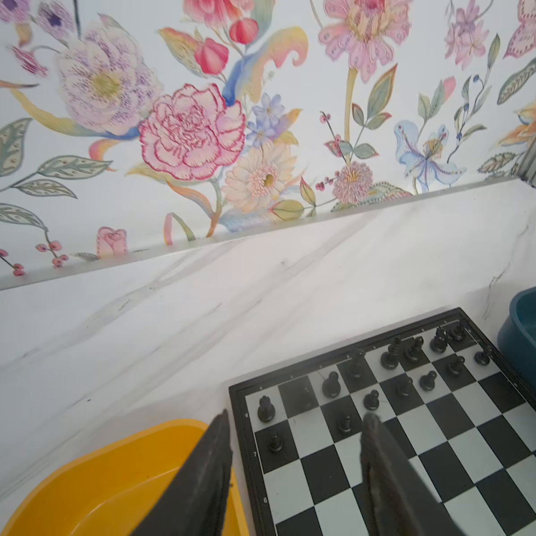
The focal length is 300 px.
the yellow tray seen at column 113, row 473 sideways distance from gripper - 0.156m to the left
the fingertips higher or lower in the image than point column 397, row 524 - higher
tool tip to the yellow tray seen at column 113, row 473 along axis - 0.096m
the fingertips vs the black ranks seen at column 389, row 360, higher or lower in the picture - lower
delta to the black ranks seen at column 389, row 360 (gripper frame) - 0.111m to the right, then 0.164m down, then 0.199m forward
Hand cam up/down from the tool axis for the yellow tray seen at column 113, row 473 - down
